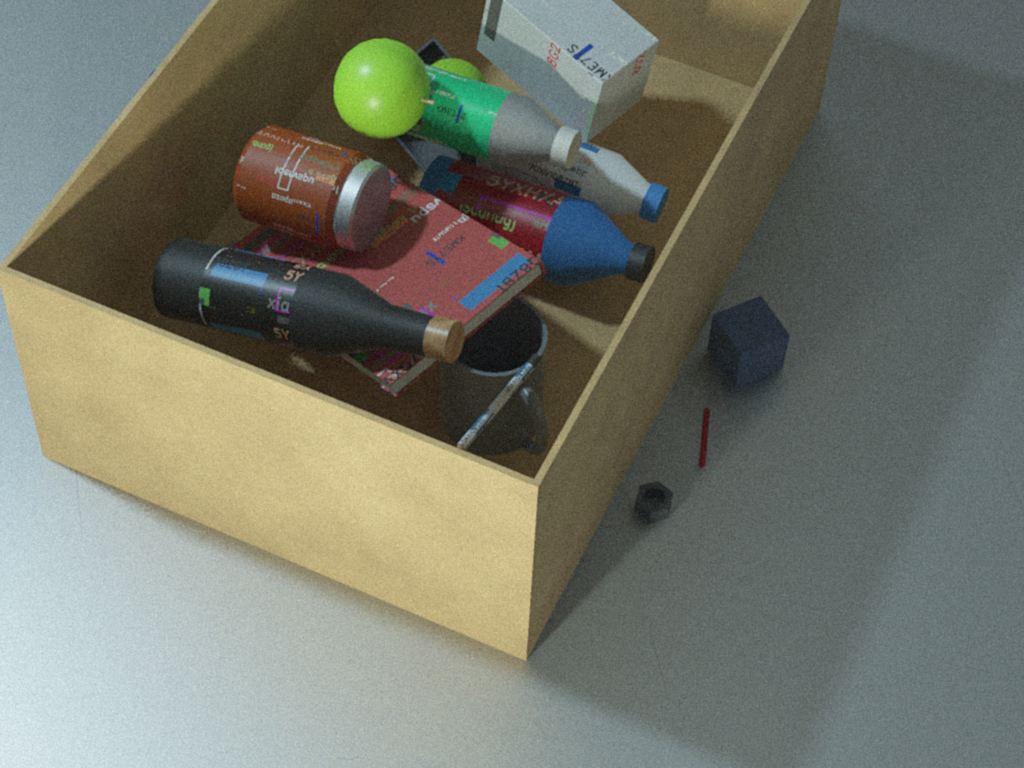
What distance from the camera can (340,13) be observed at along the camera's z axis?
1.881 meters

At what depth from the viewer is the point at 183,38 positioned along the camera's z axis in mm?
1619

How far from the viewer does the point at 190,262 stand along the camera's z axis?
5.220 feet

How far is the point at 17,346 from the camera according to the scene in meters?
1.552

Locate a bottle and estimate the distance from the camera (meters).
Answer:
[291,304], 1.554 meters

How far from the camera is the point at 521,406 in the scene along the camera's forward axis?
1631mm

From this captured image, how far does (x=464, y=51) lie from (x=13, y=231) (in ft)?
1.377

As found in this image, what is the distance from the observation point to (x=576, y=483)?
4.933 ft

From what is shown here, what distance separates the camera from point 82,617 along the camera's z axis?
1.579m

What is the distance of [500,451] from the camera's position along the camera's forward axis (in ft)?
5.468

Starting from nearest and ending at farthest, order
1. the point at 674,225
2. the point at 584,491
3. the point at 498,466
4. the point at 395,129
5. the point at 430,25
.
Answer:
the point at 498,466 < the point at 584,491 < the point at 395,129 < the point at 674,225 < the point at 430,25

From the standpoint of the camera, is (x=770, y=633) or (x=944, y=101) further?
(x=944, y=101)

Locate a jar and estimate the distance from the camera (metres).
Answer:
(311, 189), 1.614 metres

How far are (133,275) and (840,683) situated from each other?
1.999ft

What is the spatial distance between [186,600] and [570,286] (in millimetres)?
391

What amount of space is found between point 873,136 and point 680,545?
1.487ft

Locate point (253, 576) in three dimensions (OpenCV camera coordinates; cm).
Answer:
(-18.7, 14.0, 160.4)

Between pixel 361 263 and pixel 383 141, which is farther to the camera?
pixel 383 141

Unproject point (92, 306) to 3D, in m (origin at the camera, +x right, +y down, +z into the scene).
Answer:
(-0.278, -0.051, 1.468)
